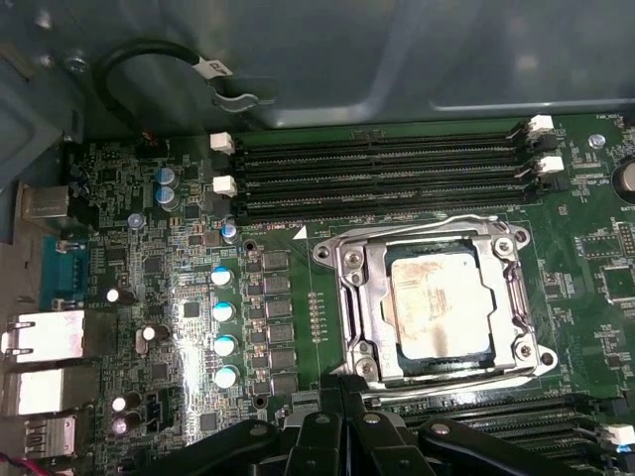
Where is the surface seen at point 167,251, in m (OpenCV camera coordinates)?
(-0.066, 0.004, 0.174)

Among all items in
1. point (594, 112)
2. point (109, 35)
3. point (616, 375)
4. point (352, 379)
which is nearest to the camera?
point (109, 35)

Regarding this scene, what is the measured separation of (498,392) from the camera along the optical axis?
0.168 meters

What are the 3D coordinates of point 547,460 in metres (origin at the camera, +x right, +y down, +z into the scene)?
(0.055, 0.052, 0.092)

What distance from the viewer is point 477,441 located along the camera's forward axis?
0.100m

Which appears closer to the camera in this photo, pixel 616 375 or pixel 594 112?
pixel 616 375

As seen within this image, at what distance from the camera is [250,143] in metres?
0.186

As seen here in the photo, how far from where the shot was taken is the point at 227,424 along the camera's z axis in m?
0.159

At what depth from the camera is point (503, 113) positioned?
7.76 inches

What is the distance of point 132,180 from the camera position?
181 mm

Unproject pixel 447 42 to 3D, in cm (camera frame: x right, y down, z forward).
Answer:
(4.9, -7.5, 14.5)

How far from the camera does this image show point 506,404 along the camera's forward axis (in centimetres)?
16.7

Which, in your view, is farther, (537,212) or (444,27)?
(537,212)

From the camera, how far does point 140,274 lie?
0.563ft

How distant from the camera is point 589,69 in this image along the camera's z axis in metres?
0.171

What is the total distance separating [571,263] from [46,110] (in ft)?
0.730

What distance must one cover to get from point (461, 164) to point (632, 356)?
117 millimetres

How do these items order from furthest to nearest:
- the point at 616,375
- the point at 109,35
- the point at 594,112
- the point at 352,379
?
the point at 594,112 → the point at 616,375 → the point at 352,379 → the point at 109,35

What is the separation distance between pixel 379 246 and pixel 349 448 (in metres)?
0.087

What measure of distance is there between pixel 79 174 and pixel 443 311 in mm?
172

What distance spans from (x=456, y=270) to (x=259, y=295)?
0.087 m

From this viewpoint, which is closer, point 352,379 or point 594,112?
point 352,379

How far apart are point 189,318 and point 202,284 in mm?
16
